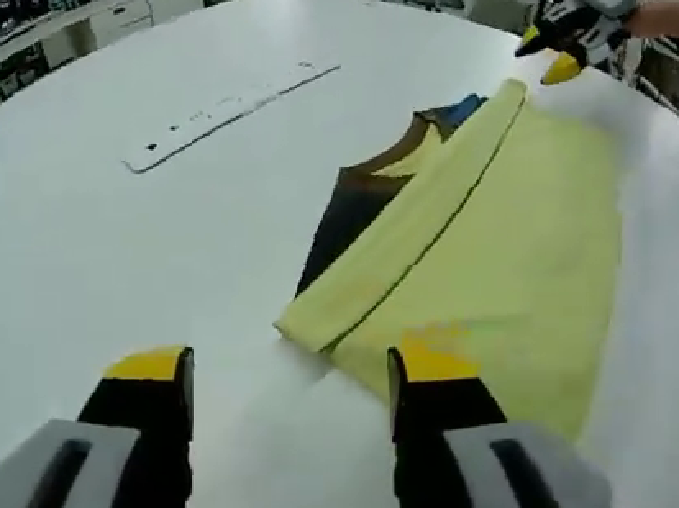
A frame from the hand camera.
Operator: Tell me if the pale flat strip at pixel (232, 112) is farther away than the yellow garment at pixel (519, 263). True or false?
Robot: true
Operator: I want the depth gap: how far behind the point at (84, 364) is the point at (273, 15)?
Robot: 43.6 centimetres
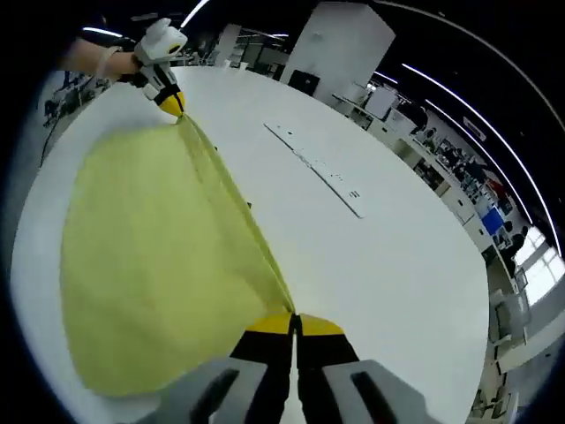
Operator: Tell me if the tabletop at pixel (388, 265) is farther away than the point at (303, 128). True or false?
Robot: false
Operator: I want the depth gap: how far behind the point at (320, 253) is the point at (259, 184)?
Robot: 3.9 centimetres
